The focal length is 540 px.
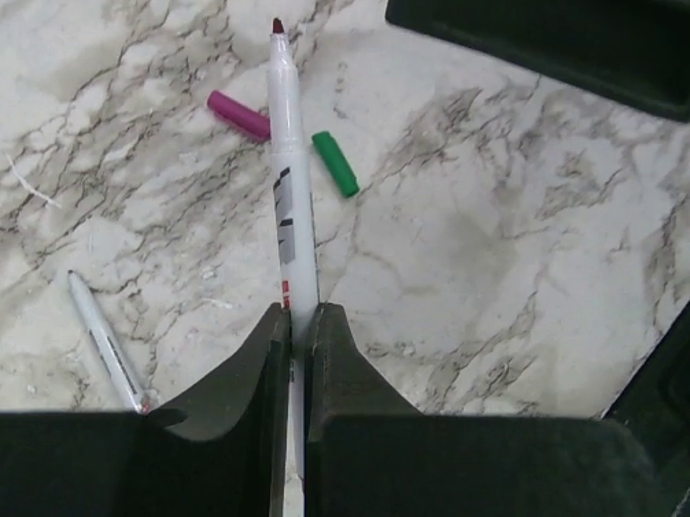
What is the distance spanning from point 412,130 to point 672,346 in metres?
0.225

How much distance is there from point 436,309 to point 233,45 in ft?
0.670

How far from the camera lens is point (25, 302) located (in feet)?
0.838

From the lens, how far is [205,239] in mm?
290

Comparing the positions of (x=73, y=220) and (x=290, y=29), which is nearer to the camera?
(x=73, y=220)

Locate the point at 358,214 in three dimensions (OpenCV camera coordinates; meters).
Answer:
(0.008, -0.026, 0.321)

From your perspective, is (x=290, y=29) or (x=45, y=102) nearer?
(x=45, y=102)

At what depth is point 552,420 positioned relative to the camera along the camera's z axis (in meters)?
0.036

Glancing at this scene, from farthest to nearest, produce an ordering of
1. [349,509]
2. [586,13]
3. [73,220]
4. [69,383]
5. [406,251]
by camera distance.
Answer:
[406,251]
[73,220]
[69,383]
[586,13]
[349,509]

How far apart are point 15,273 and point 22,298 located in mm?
13

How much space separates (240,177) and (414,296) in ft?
0.401

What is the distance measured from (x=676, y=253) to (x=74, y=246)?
393 millimetres

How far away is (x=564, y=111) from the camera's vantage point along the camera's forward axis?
395mm

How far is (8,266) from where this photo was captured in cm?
25.7

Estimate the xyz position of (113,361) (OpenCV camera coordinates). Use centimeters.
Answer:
(-11.3, 5.0, 25.9)

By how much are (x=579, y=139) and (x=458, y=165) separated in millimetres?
106

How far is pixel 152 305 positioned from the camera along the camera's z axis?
0.272 metres

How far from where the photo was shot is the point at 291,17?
1.145ft

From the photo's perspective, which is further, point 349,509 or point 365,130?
point 365,130

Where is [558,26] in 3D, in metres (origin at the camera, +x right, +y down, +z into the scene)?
(0.055, -0.059, 0.137)

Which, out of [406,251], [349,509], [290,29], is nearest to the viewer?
[349,509]

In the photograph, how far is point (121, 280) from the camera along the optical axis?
271 millimetres

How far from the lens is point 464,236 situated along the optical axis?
33.9cm
